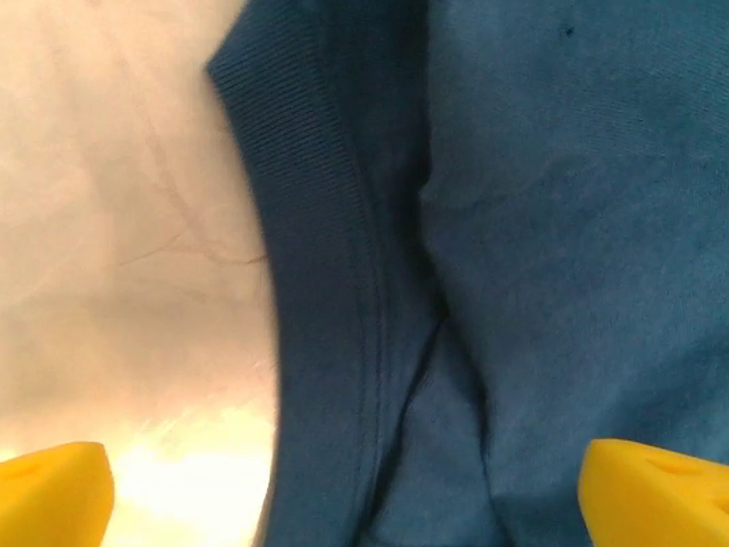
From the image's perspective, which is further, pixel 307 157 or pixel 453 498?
pixel 453 498

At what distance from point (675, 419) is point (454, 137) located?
9.6 cm

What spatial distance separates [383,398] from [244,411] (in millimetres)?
31

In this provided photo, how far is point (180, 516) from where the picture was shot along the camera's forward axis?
117 mm

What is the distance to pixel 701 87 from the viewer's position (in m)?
0.117

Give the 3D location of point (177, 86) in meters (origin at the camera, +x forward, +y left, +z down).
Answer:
(0.104, 0.037, -0.037)

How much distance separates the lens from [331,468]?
12.2 centimetres

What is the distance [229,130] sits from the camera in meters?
0.108

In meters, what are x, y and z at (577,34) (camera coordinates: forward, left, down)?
(0.108, -0.043, -0.048)

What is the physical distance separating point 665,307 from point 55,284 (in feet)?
0.451

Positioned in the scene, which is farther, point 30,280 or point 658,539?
point 30,280

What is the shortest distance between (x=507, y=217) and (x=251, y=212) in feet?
0.180

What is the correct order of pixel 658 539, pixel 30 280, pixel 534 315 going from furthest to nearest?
pixel 534 315 > pixel 30 280 > pixel 658 539

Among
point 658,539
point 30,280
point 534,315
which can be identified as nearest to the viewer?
point 658,539

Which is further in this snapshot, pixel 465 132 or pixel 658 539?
pixel 465 132

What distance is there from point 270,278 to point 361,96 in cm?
4.3

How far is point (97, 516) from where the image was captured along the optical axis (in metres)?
0.089

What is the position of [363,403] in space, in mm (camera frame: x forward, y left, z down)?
(122, 0, 29)

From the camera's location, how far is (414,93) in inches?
4.52

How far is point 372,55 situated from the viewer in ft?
0.363

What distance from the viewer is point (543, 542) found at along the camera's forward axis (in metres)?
0.139

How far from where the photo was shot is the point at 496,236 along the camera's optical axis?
11.7 centimetres

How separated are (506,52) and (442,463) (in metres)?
0.093
